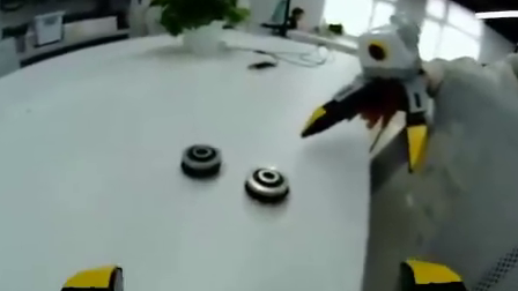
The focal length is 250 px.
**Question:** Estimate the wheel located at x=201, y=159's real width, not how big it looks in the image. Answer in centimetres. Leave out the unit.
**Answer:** 4.2

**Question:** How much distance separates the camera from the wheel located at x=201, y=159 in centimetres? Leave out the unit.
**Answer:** 24.5

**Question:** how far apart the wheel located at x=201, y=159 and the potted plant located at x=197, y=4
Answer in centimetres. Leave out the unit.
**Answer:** 68.6

